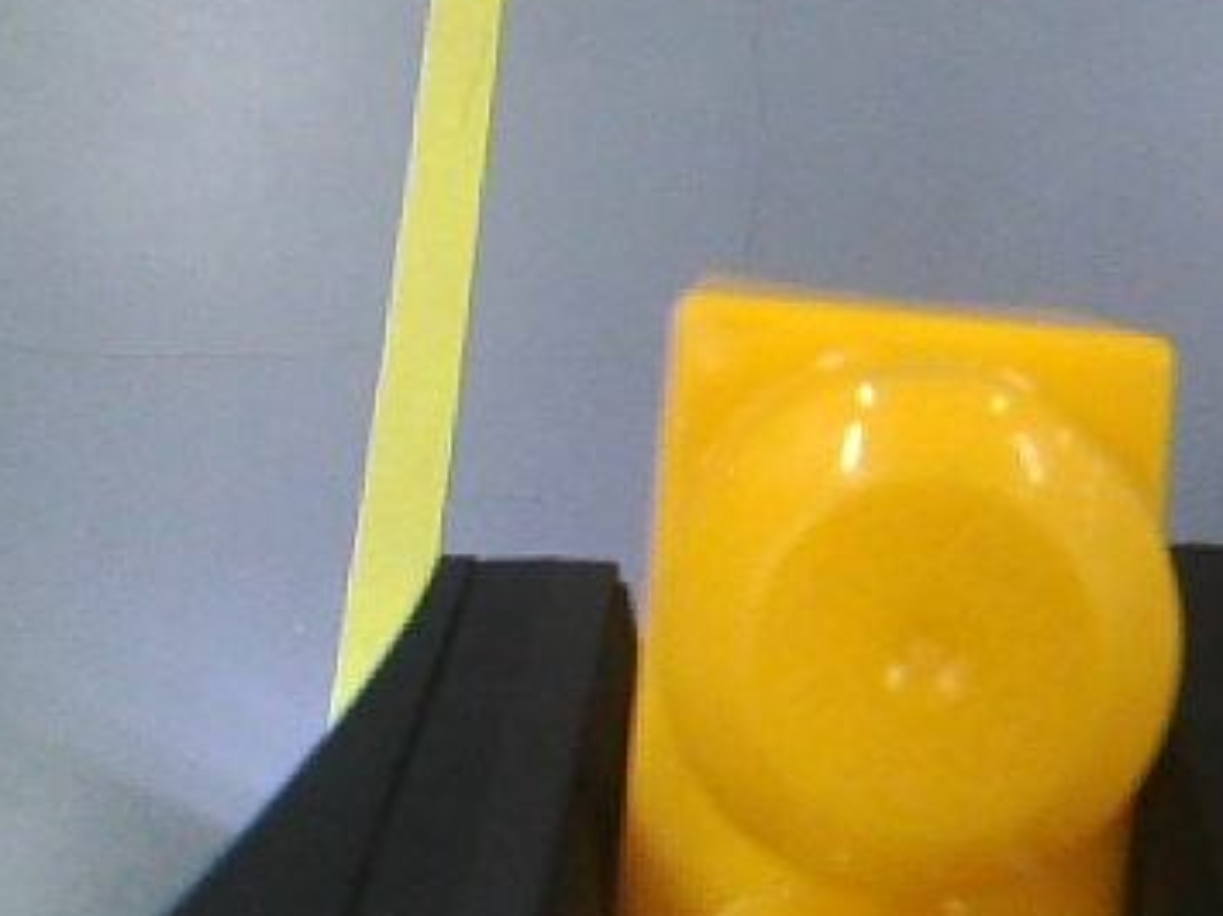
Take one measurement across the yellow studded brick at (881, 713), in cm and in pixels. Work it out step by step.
Real span ≈ 3.3 cm
Edge pixels: (639, 691), (1161, 740)
Span in pixels = √((1161 − 639)² + (740 − 691)²) = 524 px
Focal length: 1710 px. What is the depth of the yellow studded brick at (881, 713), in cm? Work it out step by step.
Depth = focal length × real span ÷ span in pixels = 1710 × 3.3 ÷ 524 = 10.8 cm
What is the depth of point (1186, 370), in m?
1.226
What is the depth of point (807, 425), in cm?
10.9
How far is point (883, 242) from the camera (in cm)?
124.3
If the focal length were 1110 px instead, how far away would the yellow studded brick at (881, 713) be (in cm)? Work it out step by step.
Depth = focal length × real span ÷ span in pixels = 1110 × 3.3 ÷ 524 = 7.0 cm
